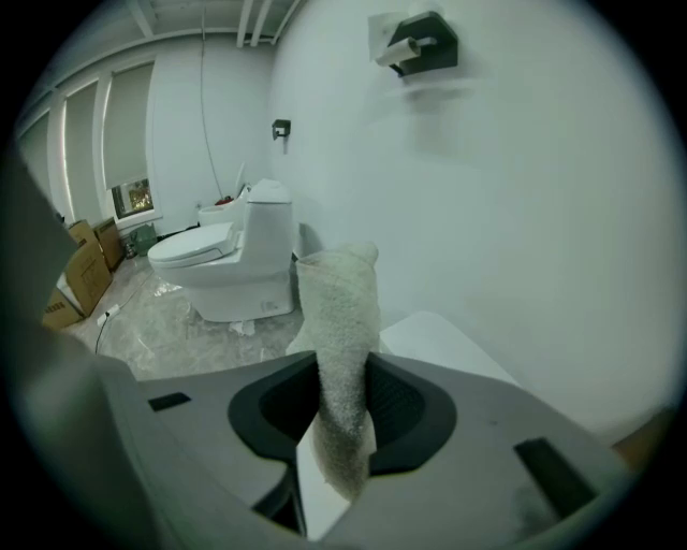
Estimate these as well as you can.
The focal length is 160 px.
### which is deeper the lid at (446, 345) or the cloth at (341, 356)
I'd go with the lid.

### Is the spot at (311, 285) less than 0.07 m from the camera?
no

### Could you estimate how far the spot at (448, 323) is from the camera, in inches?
Its depth is about 10.1 in.

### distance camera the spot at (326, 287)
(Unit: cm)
About 10.2 cm from the camera.

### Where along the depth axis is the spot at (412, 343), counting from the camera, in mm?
Roughly 227 mm.

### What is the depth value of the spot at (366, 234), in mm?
It's about 544 mm away.

